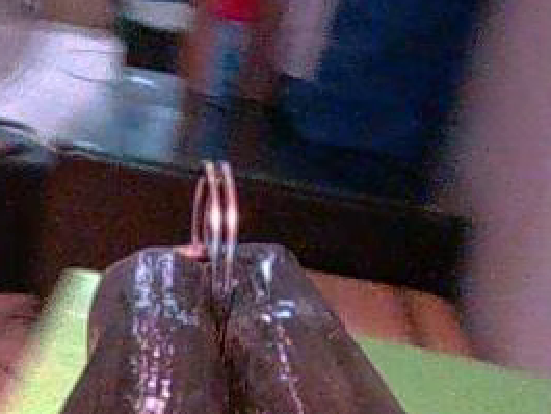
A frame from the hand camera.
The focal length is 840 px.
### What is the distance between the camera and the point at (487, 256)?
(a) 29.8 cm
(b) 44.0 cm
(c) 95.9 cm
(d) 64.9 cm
c

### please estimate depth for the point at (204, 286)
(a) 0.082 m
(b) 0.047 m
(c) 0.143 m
a

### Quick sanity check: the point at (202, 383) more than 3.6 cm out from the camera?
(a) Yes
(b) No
a

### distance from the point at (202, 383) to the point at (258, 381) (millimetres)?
5 mm.

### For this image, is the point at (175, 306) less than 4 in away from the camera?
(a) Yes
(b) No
a

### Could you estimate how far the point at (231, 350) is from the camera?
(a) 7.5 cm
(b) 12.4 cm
a

